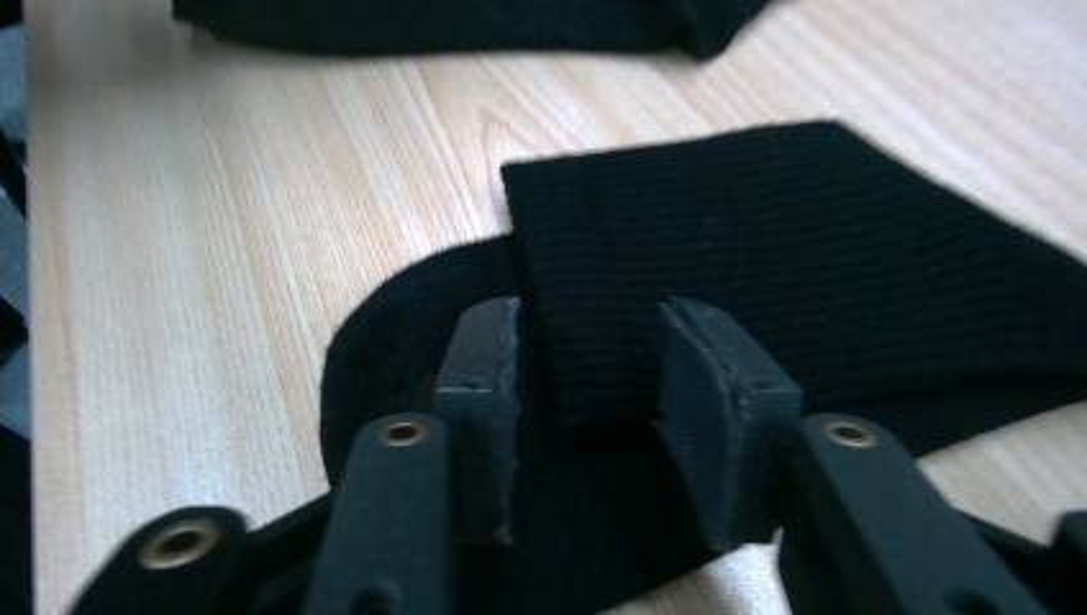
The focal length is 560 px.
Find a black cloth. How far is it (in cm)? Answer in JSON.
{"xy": [319, 26], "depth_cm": 18.4}
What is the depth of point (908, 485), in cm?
5.7
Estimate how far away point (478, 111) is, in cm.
16.4
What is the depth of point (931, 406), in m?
0.093
